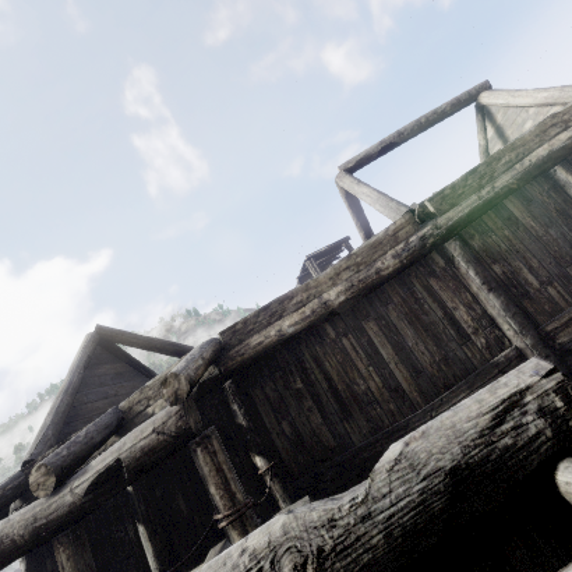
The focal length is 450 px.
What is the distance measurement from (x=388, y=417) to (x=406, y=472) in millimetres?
5552

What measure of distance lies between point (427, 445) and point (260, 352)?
5900 millimetres

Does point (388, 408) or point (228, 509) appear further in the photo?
point (388, 408)

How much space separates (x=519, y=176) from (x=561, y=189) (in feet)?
2.43

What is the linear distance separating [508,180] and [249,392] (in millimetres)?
6088

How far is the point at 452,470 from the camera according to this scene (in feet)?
8.24

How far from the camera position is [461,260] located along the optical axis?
313 inches

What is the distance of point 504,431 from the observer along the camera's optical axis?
2.50 meters

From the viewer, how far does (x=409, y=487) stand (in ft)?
8.35

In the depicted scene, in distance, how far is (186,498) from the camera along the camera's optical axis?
834 cm

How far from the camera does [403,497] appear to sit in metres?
2.53

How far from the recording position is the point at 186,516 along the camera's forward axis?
8315mm

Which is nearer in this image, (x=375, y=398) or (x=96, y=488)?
(x=96, y=488)

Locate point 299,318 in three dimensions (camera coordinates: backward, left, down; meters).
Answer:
(-8.35, -0.25, 0.56)

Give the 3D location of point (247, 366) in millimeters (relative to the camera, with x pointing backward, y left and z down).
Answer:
(-8431, 701, 1420)

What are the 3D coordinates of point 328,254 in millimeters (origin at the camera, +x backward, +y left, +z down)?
(-25438, -2437, -1900)

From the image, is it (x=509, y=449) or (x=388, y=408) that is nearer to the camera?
(x=509, y=449)

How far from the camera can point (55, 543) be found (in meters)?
6.39

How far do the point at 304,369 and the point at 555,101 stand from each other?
8052 mm

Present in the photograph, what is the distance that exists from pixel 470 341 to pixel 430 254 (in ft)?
5.37

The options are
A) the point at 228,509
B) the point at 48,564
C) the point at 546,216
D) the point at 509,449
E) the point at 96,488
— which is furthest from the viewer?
the point at 48,564

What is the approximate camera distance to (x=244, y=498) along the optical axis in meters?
6.11

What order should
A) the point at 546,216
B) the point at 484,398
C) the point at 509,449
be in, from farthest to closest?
the point at 546,216, the point at 484,398, the point at 509,449
